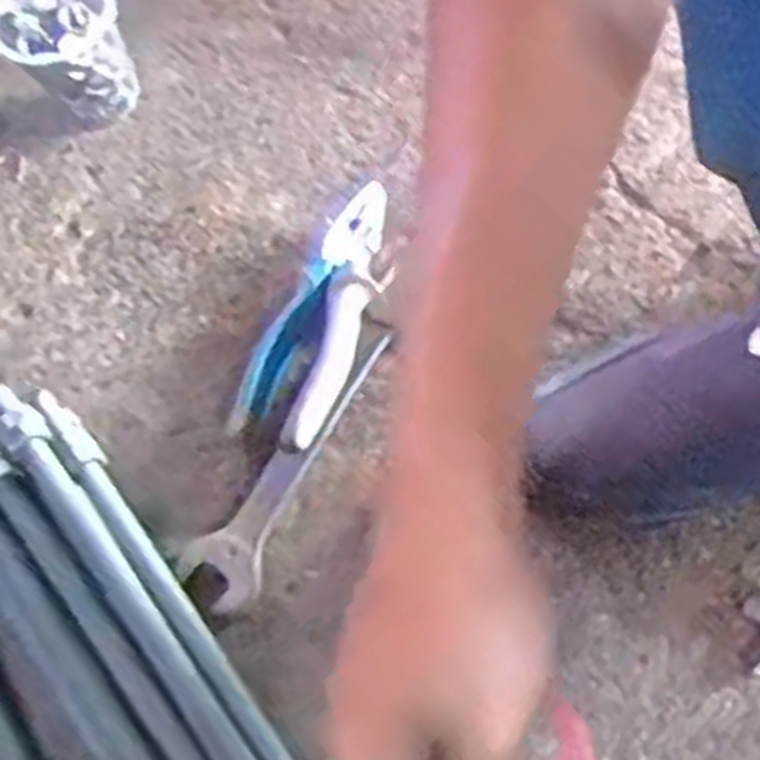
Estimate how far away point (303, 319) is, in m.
0.556
